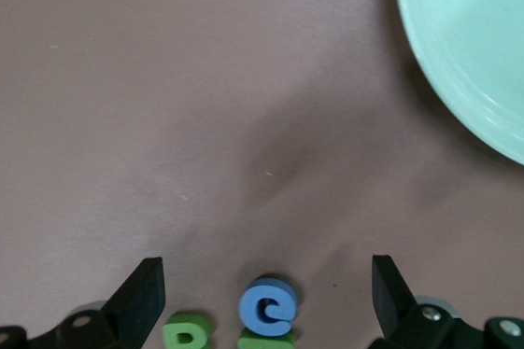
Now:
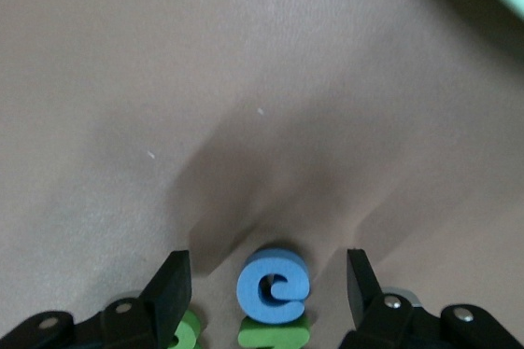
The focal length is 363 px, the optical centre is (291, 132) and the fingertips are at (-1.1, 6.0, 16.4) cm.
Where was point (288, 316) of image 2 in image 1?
[277, 332]
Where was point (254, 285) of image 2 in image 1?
[252, 304]
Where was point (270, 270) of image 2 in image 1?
[266, 294]
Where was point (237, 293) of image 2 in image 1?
[239, 309]
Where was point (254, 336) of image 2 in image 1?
[250, 343]
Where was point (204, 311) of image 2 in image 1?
[213, 318]
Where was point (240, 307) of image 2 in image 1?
[241, 320]
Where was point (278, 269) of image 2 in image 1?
[273, 295]
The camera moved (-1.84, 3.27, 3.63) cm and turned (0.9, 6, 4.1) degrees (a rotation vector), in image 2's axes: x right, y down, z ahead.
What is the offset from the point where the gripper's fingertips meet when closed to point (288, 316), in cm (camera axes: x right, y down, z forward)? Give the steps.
Match in image 1: (277, 332)
Lens distortion: small
Without the rotation = (277, 332) rotated by (-0.9, -6, -4.1) degrees = (253, 343)
Disparity in x = 253 − 288 = -35 px
Pixels from centre = 253 − 291 = -38 px
Depth = (focal length × move right − pixels from centre × move ahead) / disparity = (363 × (-1.84) − (-38) × 3.63) / (-35) = (-667.92 − (-137.94)) / (-35) = -529.98 / (-35) = 15.1 cm
Right of the camera = (x − centre x) × depth / focal length = (288 − 291) × 15.1 / 363 = -0.1 cm
Down from the camera = (y − centre y) × depth / focal length = (316 − 132) × 15.1 / 363 = 7.7 cm
Offset = (right, down, depth) − fingertips = (-0.1, 7.7, 15.1) − (-1.1, 6.0, 16.4) = (1.0, 1.7, -1.3) cm
Would closing now pinch that exact spot? maybe
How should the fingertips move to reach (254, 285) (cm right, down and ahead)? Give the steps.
Match in image 1: (252, 304)
Lens distortion: small
Without the rotation = (252, 304) rotated by (-0.9, -6, -4.1) degrees = (226, 318)
Disparity in y = 318 − 285 = 33 px
Pixels from centre = 318 − 132 = 186 px
Depth = (focal length × move down − pixels from centre × move ahead) / disparity = (363 × 3.27 − 186 × 3.63) / 33 = (1187.01 − 675.18) / 33 = 511.83 / 33 = 15.5 cm
Right of the camera = (x − centre x) × depth / focal length = (254 − 291) × 15.5 / 363 = -1.6 cm
Down from the camera = (y − centre y) × depth / focal length = (285 − 132) × 15.5 / 363 = 6.5 cm
Offset = (right, down, depth) − fingertips = (-1.6, 6.5, 15.5) − (-1.1, 6.0, 16.4) = (-0.5, 0.5, -0.9) cm
Would closing now pinch that exact spot? yes
